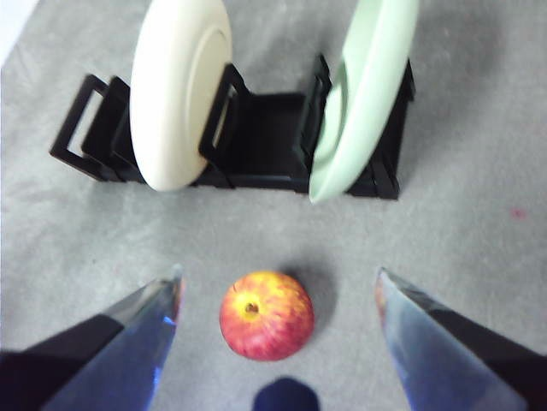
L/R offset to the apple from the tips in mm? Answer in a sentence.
The horizontal offset in the image from the tool tip to the apple is 9 millimetres left.
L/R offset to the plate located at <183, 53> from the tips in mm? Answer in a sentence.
The horizontal offset in the image from the tool tip to the plate located at <183, 53> is 73 millimetres left.
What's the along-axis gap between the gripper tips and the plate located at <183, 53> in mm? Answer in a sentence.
The forward distance from the fingertips along the gripper's axis to the plate located at <183, 53> is 199 millimetres.
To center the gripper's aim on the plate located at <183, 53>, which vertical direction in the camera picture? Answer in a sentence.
To be aimed dead at the plate located at <183, 53>, I should move in my camera view up.
